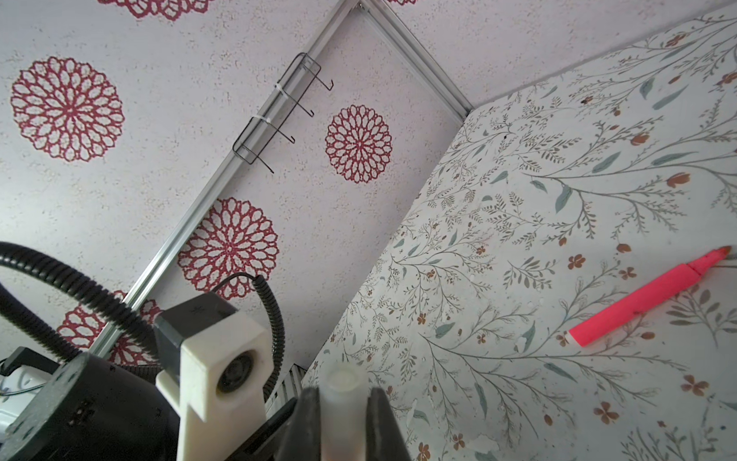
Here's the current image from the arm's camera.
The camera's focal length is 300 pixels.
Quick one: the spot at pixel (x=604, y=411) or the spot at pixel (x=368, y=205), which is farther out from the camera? the spot at pixel (x=368, y=205)
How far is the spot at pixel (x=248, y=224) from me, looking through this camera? approximately 639 mm
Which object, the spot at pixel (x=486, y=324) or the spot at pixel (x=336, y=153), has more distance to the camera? the spot at pixel (x=336, y=153)
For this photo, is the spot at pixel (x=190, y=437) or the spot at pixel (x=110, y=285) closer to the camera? the spot at pixel (x=190, y=437)
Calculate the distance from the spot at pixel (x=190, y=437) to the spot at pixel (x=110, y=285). approximately 605 mm
